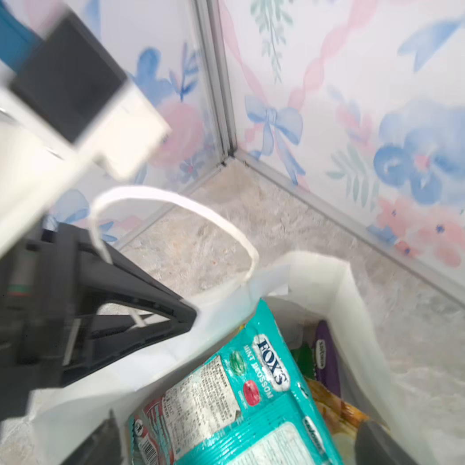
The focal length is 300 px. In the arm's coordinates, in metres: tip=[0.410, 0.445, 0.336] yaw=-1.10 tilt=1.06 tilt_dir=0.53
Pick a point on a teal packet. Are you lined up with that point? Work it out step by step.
Teal packet: pixel (237, 461)
Spot straight below the gripper: (254, 459)
Gap right in the image ≈ -0.012 m
Gap up in the image ≈ -0.001 m
Image right, in the arm's axes = (cos(yaw), sin(yaw)) = (cos(-1.10), sin(-1.10)) = (0.454, -0.891)
Image up, in the arm's axes = (-sin(yaw), cos(yaw)) = (0.891, 0.454)
Move = gap right * image right + gap up * image up = -0.012 * (0.454, -0.891) + (-0.001) * (0.891, 0.454) = (-0.006, 0.010) m
New position = tip + move = (0.410, 0.445) + (-0.006, 0.010) = (0.404, 0.455) m
Length of the move = sqrt((-0.006)^2 + 0.010^2) = 0.012 m
Lined up (within 0.02 m)? 0.012 < 0.02, so yes
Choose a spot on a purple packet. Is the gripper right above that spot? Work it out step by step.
Purple packet: pixel (325, 353)
Spot straight below the gripper: (254, 459)
Gap right in the image ≈ 0.063 m
Gap up in the image ≈ 0.076 m
Image right, in the arm's axes = (cos(yaw), sin(yaw)) = (cos(-1.10), sin(-1.10)) = (0.454, -0.891)
Image up, in the arm's axes = (-sin(yaw), cos(yaw)) = (0.891, 0.454)
Move = gap right * image right + gap up * image up = 0.063 * (0.454, -0.891) + 0.076 * (0.891, 0.454) = (0.096, -0.022) m
New position = tip + move = (0.410, 0.445) + (0.096, -0.022) = (0.506, 0.423) m
Length of the move = sqrt(0.096^2 + (-0.022)^2) = 0.098 m
Lined up (within 0.02 m)? 0.098 >= 0.02, so no
